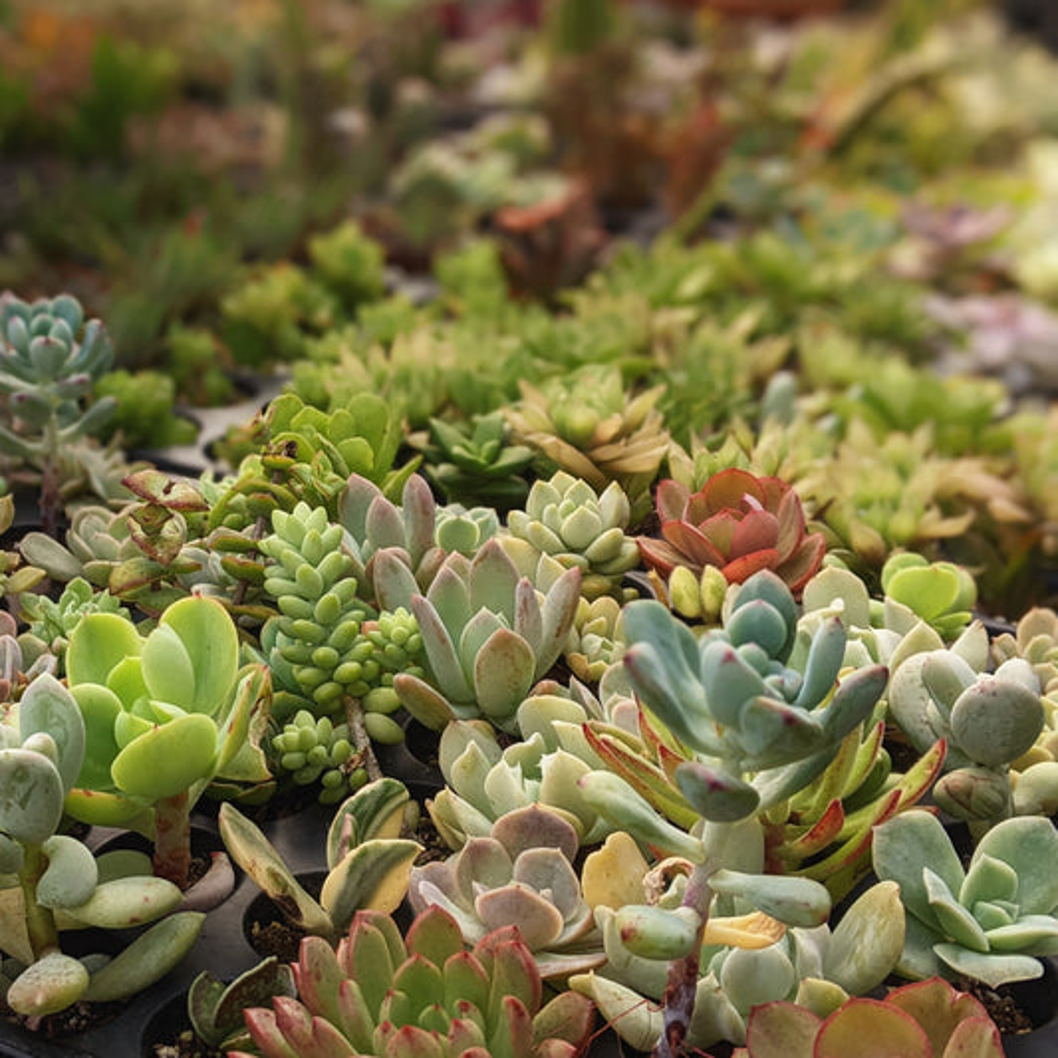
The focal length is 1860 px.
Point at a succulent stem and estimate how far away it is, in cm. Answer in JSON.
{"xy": [685, 967], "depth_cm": 44.0}
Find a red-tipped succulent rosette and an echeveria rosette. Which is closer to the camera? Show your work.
Red-tipped succulent rosette: at (733, 529), depth: about 54.7 cm
Echeveria rosette: at (519, 890), depth: about 45.1 cm
Depths: 45.1 < 54.7
Closer to the camera: echeveria rosette
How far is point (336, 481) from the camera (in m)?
0.566
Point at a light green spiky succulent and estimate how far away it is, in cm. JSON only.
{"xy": [330, 628], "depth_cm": 52.4}
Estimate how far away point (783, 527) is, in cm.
54.7
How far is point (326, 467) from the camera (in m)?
0.570
